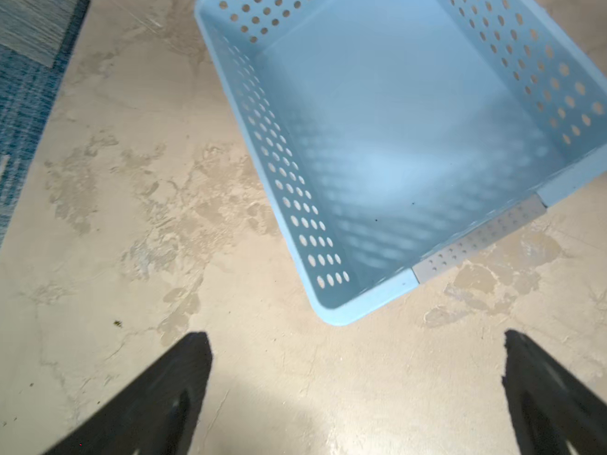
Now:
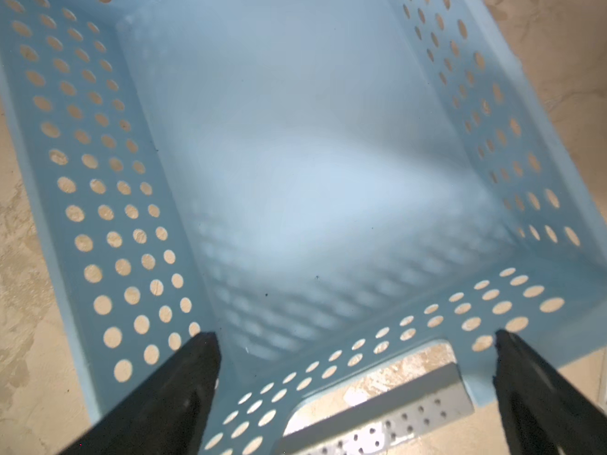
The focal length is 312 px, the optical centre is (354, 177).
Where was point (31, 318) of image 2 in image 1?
[201, 262]
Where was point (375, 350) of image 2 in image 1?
[469, 229]
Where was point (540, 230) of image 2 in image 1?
[578, 123]
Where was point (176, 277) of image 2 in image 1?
[314, 208]
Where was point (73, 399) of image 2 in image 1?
[233, 318]
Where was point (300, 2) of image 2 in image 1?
[382, 23]
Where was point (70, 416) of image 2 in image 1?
[232, 331]
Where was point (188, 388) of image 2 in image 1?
on the gripper
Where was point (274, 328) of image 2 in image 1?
[385, 244]
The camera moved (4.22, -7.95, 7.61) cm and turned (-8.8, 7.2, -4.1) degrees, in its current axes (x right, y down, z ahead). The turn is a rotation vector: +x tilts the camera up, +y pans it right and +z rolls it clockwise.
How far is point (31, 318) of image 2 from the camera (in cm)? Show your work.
Match in image 1: (201, 262)
Lens distortion: small, but non-square pixels can throw off triangulation
Depth ~ 23.9 cm
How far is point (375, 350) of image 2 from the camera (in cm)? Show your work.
Match in image 1: (469, 229)
Lens distortion: small, but non-square pixels can throw off triangulation
Depth ~ 16.2 cm
